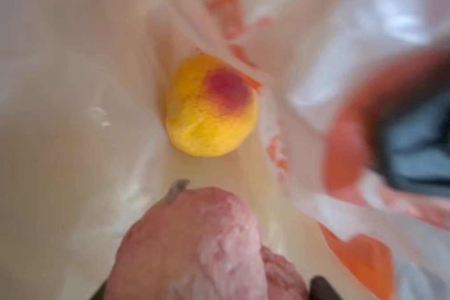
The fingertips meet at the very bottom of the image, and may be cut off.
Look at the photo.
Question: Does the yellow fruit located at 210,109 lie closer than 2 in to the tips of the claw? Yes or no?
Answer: No.

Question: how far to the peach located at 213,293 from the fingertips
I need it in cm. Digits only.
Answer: 2.8

